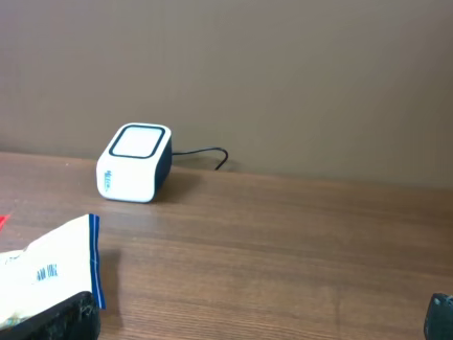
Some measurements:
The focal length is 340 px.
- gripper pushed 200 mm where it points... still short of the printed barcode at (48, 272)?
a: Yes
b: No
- b
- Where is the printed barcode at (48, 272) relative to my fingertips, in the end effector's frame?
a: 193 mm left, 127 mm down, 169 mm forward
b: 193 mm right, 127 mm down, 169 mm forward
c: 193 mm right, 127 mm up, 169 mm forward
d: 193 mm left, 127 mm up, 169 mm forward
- a
